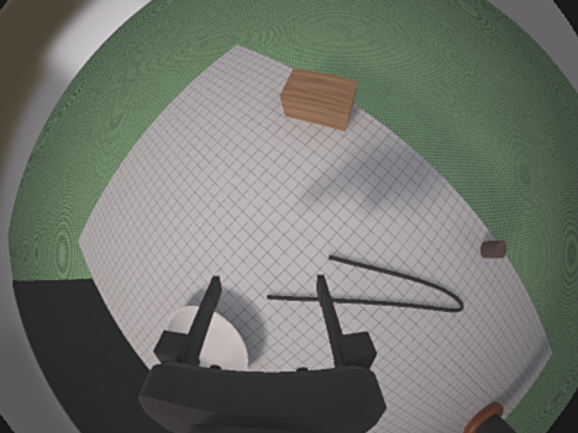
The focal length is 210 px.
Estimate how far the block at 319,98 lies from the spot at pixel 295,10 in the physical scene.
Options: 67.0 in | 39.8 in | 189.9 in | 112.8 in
67.0 in
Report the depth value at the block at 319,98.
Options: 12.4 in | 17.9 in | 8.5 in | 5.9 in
8.5 in
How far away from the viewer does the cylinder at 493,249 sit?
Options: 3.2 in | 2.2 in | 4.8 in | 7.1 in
7.1 in
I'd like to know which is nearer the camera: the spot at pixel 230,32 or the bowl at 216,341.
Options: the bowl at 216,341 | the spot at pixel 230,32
the bowl at 216,341
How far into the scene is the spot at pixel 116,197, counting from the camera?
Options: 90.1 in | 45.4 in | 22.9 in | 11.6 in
11.6 in
